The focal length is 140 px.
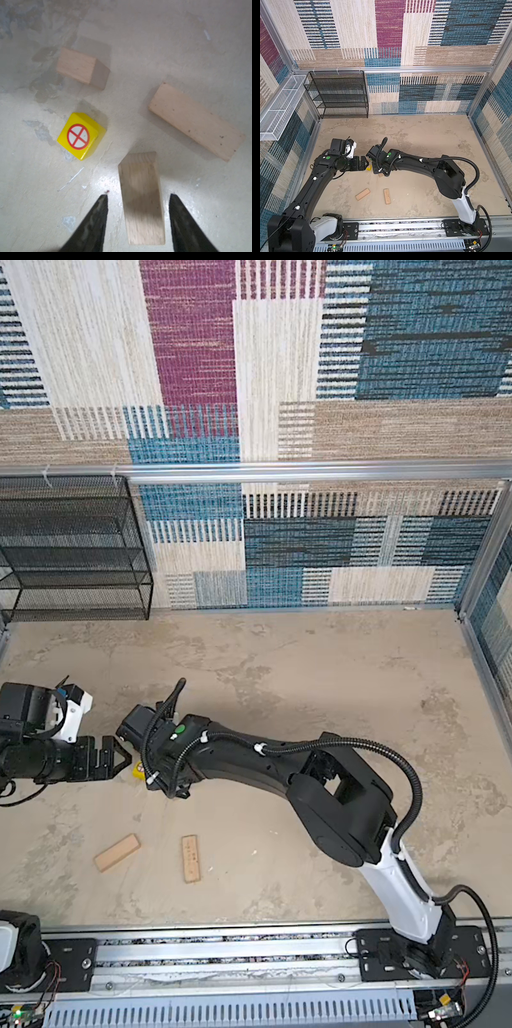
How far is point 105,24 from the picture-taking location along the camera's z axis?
0.133 meters

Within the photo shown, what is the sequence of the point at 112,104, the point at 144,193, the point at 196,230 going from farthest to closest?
the point at 112,104, the point at 144,193, the point at 196,230

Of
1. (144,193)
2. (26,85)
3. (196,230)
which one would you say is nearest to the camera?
(196,230)

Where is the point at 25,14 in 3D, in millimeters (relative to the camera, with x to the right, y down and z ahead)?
(-100, -105, 152)

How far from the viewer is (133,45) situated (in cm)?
12.8

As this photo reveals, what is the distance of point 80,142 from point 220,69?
0.433ft

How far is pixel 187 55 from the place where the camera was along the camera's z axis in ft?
0.385

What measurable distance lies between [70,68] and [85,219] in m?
0.095

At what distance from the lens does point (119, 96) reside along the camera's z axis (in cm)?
13.5

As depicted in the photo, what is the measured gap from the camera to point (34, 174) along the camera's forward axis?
164 mm

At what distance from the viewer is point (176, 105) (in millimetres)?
109

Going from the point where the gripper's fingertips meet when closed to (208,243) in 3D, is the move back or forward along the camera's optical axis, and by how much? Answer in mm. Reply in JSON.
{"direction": "back", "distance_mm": 38}

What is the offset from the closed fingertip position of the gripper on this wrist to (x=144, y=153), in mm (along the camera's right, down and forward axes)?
(9, -26, 34)

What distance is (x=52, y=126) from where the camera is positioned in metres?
0.154

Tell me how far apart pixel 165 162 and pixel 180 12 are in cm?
12.3

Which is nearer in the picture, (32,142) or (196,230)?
(196,230)

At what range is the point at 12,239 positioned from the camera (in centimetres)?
17.7

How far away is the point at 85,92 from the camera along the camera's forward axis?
0.142 m

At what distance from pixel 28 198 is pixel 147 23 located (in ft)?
0.681

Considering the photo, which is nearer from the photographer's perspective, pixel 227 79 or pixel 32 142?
pixel 227 79

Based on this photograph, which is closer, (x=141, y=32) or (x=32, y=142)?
(x=141, y=32)

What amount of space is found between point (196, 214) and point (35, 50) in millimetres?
216

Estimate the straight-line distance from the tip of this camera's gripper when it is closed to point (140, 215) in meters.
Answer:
0.020

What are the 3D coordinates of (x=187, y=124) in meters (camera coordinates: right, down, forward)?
(0.049, -0.001, 0.108)

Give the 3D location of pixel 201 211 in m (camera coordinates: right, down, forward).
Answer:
(0.070, 0.073, 0.124)

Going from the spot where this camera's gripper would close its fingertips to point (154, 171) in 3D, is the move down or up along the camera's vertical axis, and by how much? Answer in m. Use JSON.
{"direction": "up", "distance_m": 0.018}
